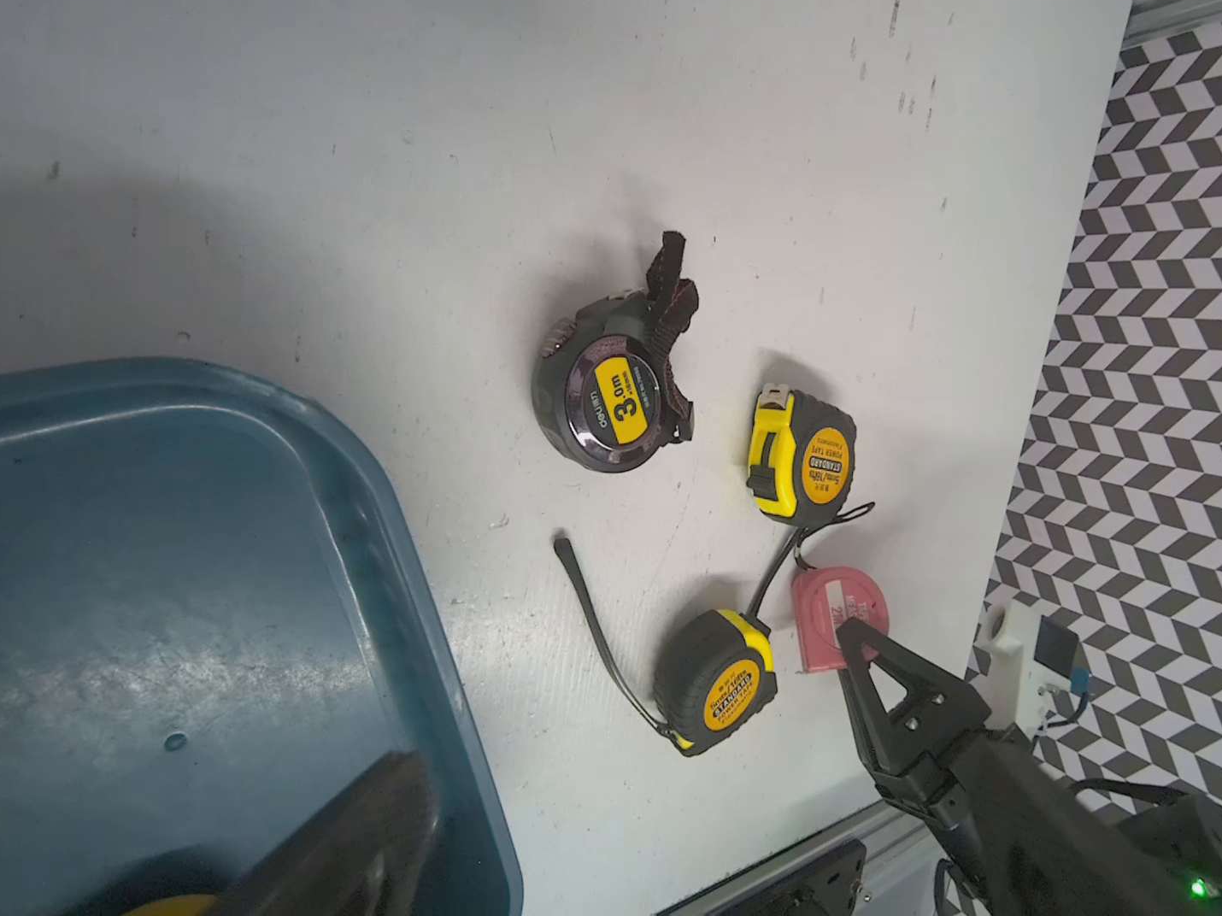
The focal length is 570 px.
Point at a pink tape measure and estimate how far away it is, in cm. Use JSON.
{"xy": [830, 611], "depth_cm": 38.0}
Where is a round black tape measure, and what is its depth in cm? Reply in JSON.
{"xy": [611, 406], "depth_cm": 24.7}
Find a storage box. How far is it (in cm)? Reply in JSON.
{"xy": [114, 600], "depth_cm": 18.7}
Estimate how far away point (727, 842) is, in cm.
42.8
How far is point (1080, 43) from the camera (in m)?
0.54
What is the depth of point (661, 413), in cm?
26.1
